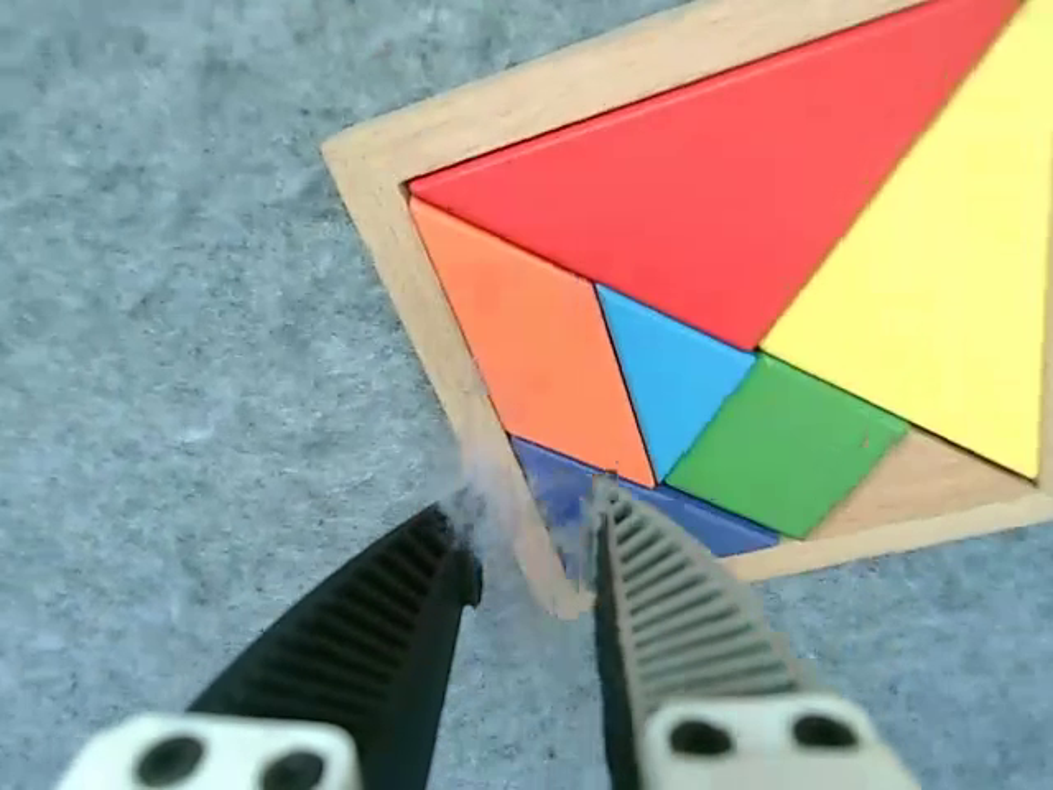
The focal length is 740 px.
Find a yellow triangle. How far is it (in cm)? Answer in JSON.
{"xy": [918, 316], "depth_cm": 13.2}
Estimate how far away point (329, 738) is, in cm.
7.4
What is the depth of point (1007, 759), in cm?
21.3
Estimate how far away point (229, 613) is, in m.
0.19
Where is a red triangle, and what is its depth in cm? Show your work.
Position in the image: (700, 198)
Edges: (709, 79), (787, 305)
Size in pixels = √((787 - 709)² + (305 - 79)²) = 239 px
Actual size ≈ 4.1 cm
Distance from the camera = focal length · actual size / size in pixels = 740 · 4.1 / 239 = 12.7 cm
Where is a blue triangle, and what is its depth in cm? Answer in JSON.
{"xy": [678, 371], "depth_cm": 14.0}
